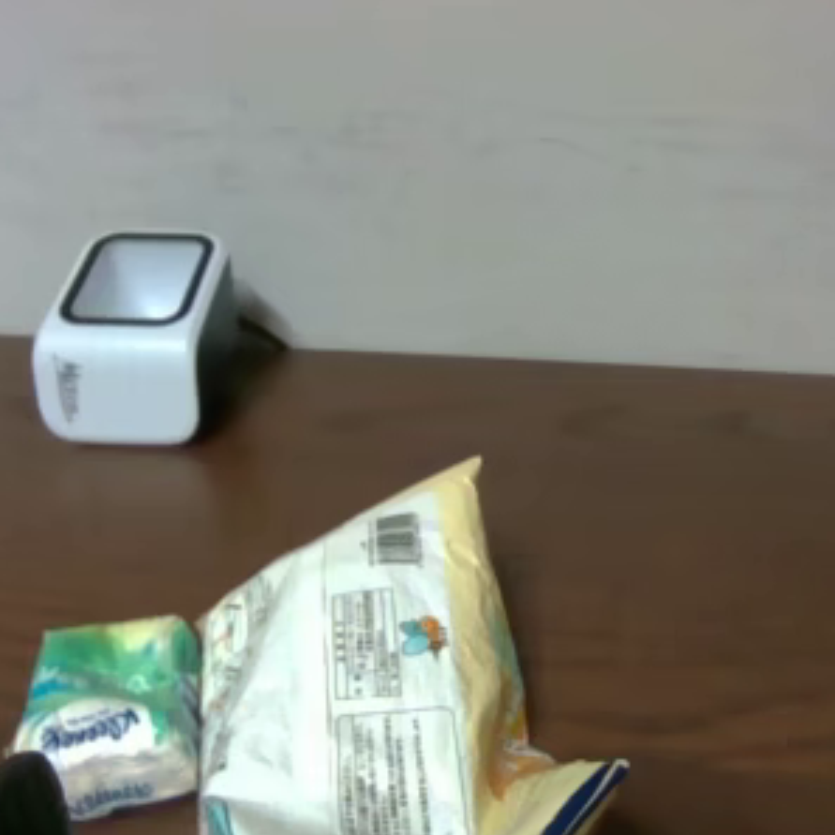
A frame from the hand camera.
Q: Would the small blue-green packet go between two walls 0.09 metres apart?
[A] Yes
[B] No
A: A
Q: How far does the small blue-green packet lie from the point of view of this shot?
[A] 0.508 metres
[B] 0.276 metres
[C] 0.936 metres
A: B
